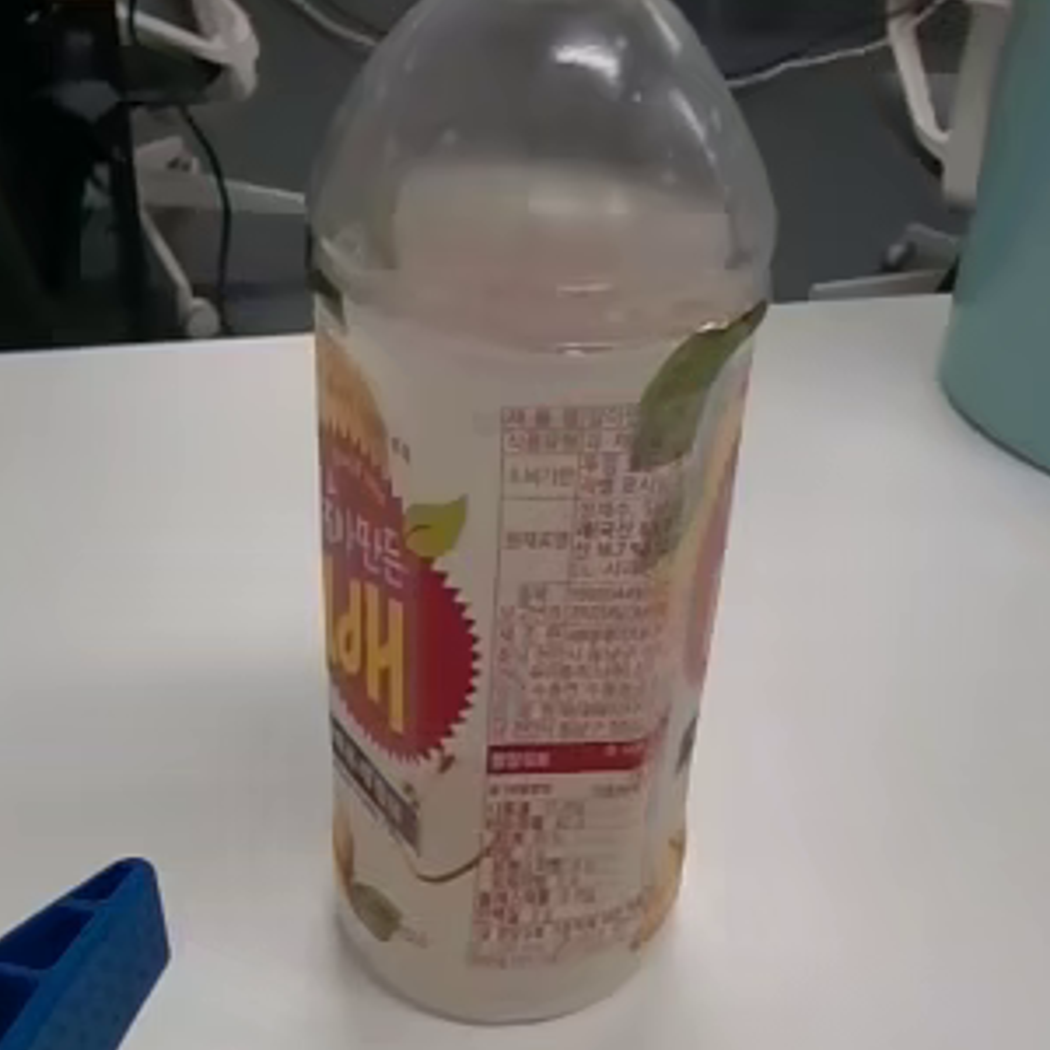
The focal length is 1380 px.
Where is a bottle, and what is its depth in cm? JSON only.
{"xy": [540, 390], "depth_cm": 18.2}
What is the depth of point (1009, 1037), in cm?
25.5
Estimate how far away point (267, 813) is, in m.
0.289
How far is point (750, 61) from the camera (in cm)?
386.5
